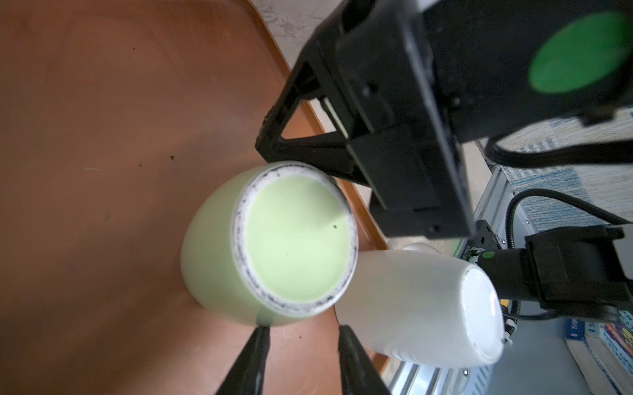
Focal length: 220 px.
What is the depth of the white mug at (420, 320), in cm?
14.9
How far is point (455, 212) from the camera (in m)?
0.060
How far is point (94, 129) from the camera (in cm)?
14.8
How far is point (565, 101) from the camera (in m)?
0.054
